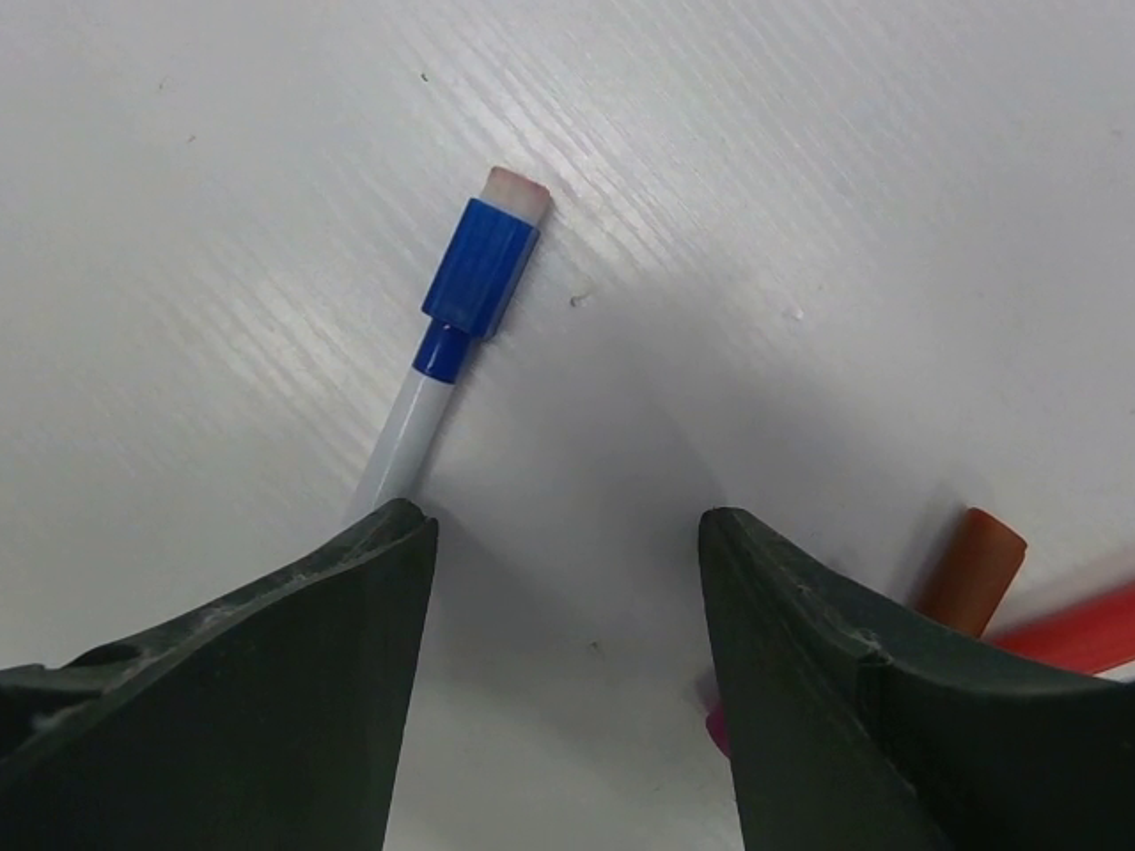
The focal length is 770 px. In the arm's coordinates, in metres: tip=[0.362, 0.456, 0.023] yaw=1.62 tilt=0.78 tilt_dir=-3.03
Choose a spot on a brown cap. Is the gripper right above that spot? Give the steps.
Brown cap: pixel (970, 566)
Where the gripper would land: (564, 511)
Error right in the image ≈ 0.077 m
Error up in the image ≈ -0.008 m
Image right, in the arm's axes = (cos(yaw), sin(yaw)) = (cos(1.62), sin(1.62)) = (-0.049, 0.999)
Image up, in the arm's axes = (-sin(yaw), cos(yaw)) = (-0.999, -0.049)
Move = error right * image right + error up * image up = 0.077 * (-0.049, 0.999) + (-0.008) * (-0.999, -0.049) = (0.004, 0.077) m
Goal = tip + move = (0.362, 0.456) + (0.004, 0.077) = (0.366, 0.533) m
Length of the move = sqrt(0.004^2 + 0.077^2) = 0.077 m
Lined up (within 0.02 m)? 0.077 >= 0.02, so no
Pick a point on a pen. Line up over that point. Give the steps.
Pen: pixel (407, 435)
Where the gripper would land: (564, 511)
Error right in the image ≈ -0.031 m
Error up in the image ≈ 0.015 m
Image right, in the arm's axes = (cos(yaw), sin(yaw)) = (cos(1.62), sin(1.62)) = (-0.049, 0.999)
Image up, in the arm's axes = (-sin(yaw), cos(yaw)) = (-0.999, -0.049)
Move = error right * image right + error up * image up = -0.031 * (-0.049, 0.999) + 0.015 * (-0.999, -0.049) = (-0.013, -0.032) m
Goal = tip + move = (0.362, 0.456) + (-0.013, -0.032) = (0.349, 0.424) m
Length of the move = sqrt((-0.013)^2 + (-0.032)^2) = 0.035 m
Already lined up (within 0.02 m)? 0.035 >= 0.02, so no
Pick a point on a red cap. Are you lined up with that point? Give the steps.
Red cap: pixel (1123, 621)
Where the gripper would land: (564, 511)
Error right in the image ≈ 0.105 m
Error up in the image ≈ -0.017 m
Image right, in the arm's axes = (cos(yaw), sin(yaw)) = (cos(1.62), sin(1.62)) = (-0.049, 0.999)
Image up, in the arm's axes = (-sin(yaw), cos(yaw)) = (-0.999, -0.049)
Move = error right * image right + error up * image up = 0.105 * (-0.049, 0.999) + (-0.017) * (-0.999, -0.049) = (0.012, 0.106) m
Goal = tip + move = (0.362, 0.456) + (0.012, 0.106) = (0.374, 0.562) m
Length of the move = sqrt(0.012^2 + 0.106^2) = 0.107 m
Lined up (within 0.02 m)? 0.107 >= 0.02, so no
